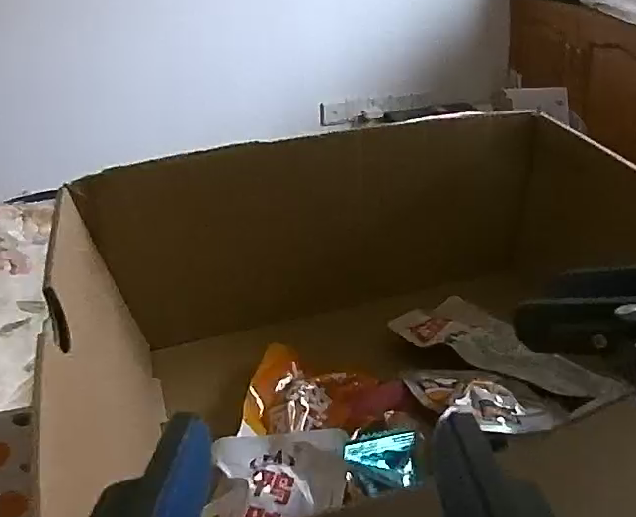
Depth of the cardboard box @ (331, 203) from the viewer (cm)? Approximately 36.7cm.
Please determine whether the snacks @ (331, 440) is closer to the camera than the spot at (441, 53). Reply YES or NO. YES.
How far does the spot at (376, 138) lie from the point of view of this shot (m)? Approximately 0.356m.
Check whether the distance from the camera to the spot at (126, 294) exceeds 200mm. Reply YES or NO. YES.
